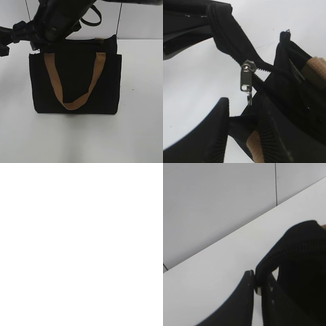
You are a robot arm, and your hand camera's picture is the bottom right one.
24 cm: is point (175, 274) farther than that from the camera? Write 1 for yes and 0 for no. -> 1
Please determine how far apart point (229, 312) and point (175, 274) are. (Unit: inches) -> 14.5 in or so.
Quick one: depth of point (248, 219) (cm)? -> I'd say 53.2 cm.
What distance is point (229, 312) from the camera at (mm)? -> Somewhere near 71 mm.
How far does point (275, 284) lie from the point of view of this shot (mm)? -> About 95 mm.
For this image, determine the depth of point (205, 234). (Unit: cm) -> Depth: 46.2 cm.
